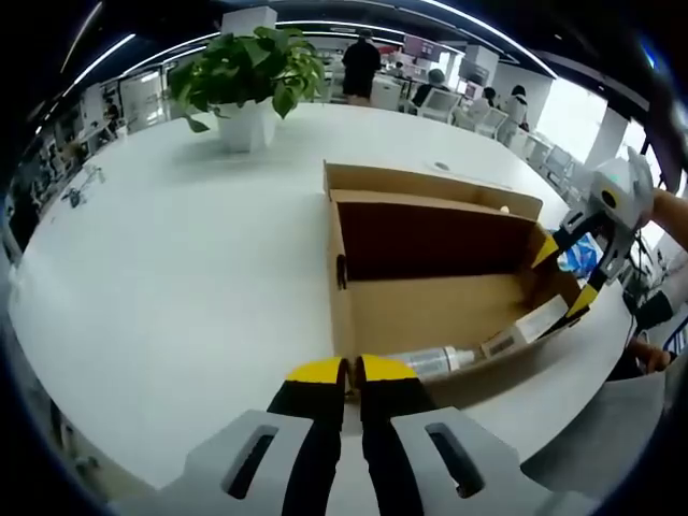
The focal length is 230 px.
> In the actual world, the spot at (238,231) is how far from the spot at (213,183)? In cm, please.
16.4 cm
> Estimate the distance from the camera to the spot at (213,183). In cm, please.
35.3 cm
> how far the spot at (350,135) from the spot at (214,392)
In cm, please.
62.8 cm
> What's the 3D distance the spot at (171,156) to the spot at (440,148)? In cm, please.
79.7 cm
